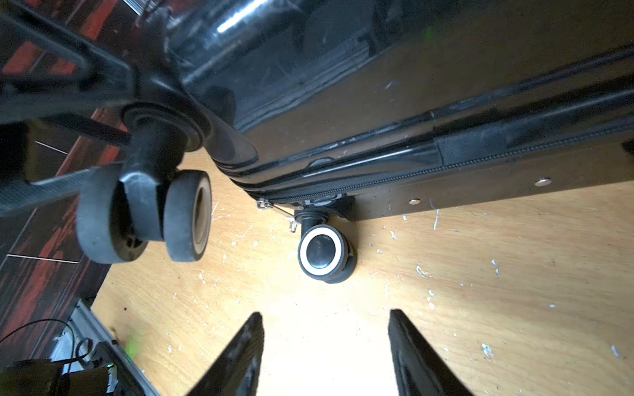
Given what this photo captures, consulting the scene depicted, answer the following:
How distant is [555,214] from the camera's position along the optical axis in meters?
0.188

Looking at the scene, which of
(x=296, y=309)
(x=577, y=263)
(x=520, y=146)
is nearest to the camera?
(x=520, y=146)

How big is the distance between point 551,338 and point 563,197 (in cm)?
10.7

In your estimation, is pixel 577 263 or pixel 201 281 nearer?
pixel 577 263

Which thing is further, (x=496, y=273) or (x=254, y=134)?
(x=496, y=273)

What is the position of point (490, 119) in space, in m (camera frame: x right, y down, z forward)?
(0.087, -0.036, 0.113)

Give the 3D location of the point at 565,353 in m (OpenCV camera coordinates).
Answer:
(0.178, 0.106, 0.160)

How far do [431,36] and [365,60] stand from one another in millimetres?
26

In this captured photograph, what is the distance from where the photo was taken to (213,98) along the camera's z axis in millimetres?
119

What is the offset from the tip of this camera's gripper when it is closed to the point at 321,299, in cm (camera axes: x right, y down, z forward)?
(0.3, 6.2, 16.5)

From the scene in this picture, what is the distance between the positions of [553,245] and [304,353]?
253 mm

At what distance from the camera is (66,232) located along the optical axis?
1.777 feet

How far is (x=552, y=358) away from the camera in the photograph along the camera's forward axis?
0.531 ft

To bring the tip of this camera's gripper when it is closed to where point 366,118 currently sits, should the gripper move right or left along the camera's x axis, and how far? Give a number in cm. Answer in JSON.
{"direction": "right", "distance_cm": 2.5}

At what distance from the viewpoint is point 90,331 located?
485 millimetres

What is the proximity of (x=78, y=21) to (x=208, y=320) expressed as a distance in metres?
0.707

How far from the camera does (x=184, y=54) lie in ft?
0.353

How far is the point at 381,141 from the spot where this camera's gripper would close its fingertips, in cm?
9.5

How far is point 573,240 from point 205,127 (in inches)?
11.31

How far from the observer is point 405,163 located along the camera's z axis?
5.43 inches

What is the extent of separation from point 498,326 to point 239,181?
0.793ft

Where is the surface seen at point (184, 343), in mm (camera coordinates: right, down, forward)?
(-209, 212, 344)

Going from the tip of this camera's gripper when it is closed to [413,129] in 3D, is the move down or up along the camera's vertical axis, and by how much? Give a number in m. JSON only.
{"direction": "up", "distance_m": 0.085}

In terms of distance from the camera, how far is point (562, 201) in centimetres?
18.9

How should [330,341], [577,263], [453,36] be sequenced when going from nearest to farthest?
1. [453,36]
2. [577,263]
3. [330,341]

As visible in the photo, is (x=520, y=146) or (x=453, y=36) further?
(x=520, y=146)

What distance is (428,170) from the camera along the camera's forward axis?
5.43 inches
